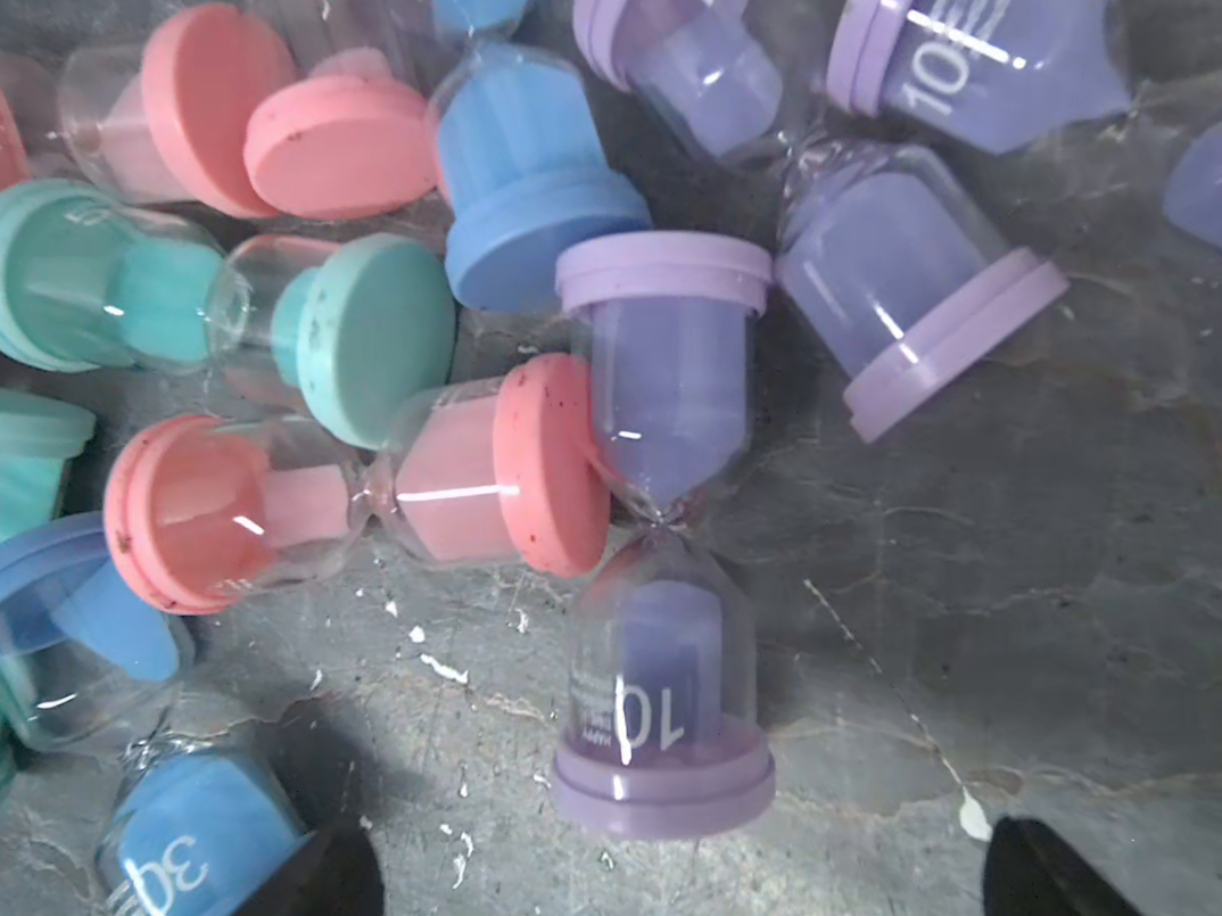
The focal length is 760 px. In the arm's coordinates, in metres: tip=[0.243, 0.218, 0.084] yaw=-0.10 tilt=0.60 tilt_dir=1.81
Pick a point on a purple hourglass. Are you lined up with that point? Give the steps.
Purple hourglass: at (659, 669)
Spot straight below the gripper: (742, 750)
Gap right in the image ≈ -0.015 m
Gap up in the image ≈ 0.014 m
Image right, in the arm's axes = (cos(yaw), sin(yaw)) = (cos(-0.10), sin(-0.10)) = (0.995, -0.100)
Image up, in the arm's axes = (-sin(yaw), cos(yaw)) = (0.100, 0.995)
Move = gap right × image right + gap up × image up = -0.015 × (0.995, -0.100) + 0.014 × (0.100, 0.995) = (-0.014, 0.015) m
New position = tip + move = (0.243, 0.218) + (-0.014, 0.015) = (0.229, 0.233) m
Distance to move = √((-0.014)² + 0.015²) = 0.021 m
Lined up (within 0.02 m)? 0.021 ≥ 0.02, so no
